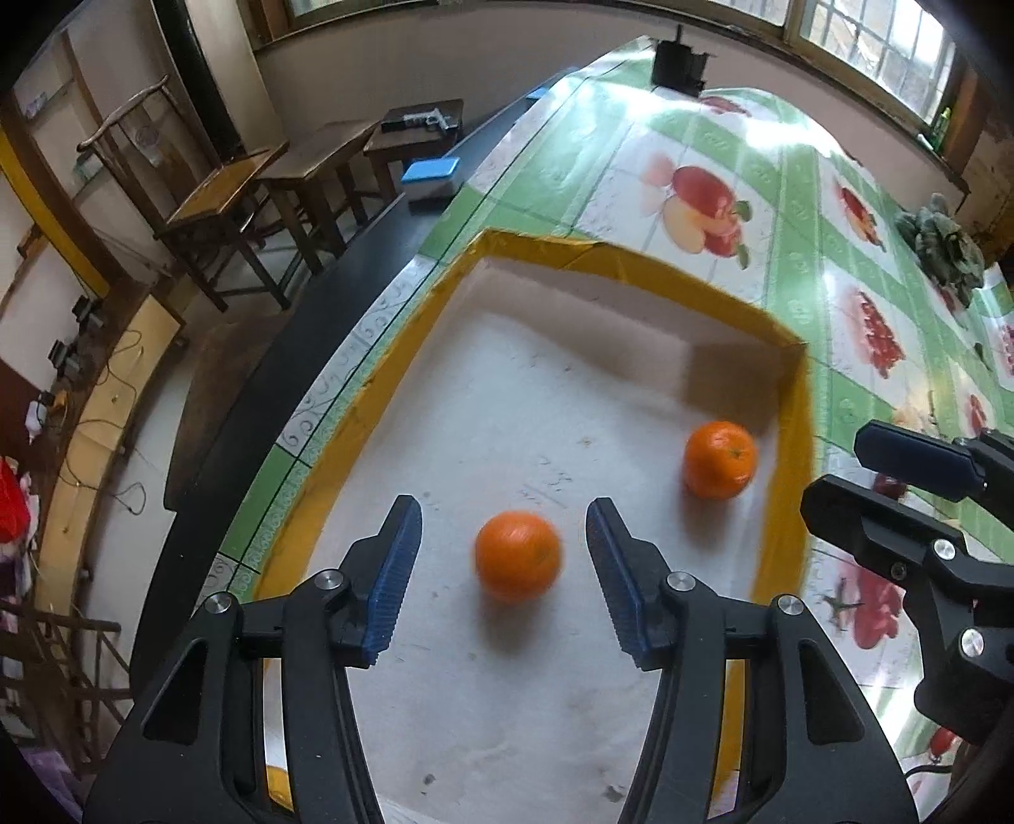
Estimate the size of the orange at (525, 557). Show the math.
Physical size ~ 3.2 cm
Opposite edges: (474, 557), (561, 557)
Size in the image = 561 - 474 = 87 px
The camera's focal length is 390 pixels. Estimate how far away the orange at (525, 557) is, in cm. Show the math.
Depth = focal length * physical size / size in the image = 390 * 3.2 / 87 = 14.3 cm
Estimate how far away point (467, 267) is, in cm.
19.0
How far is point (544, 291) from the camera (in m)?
0.208
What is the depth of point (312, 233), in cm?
118.0
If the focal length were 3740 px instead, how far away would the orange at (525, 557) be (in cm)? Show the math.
Depth = focal length * physical size / size in the image = 3740 * 3.2 / 87 = 137.6 cm
